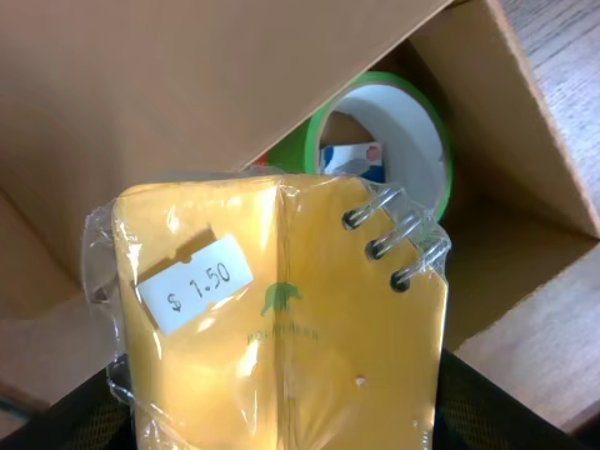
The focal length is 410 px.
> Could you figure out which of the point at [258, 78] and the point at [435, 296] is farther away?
The point at [258, 78]
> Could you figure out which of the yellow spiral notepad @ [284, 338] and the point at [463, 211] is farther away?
The point at [463, 211]
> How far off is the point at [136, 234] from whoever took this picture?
6.8 cm
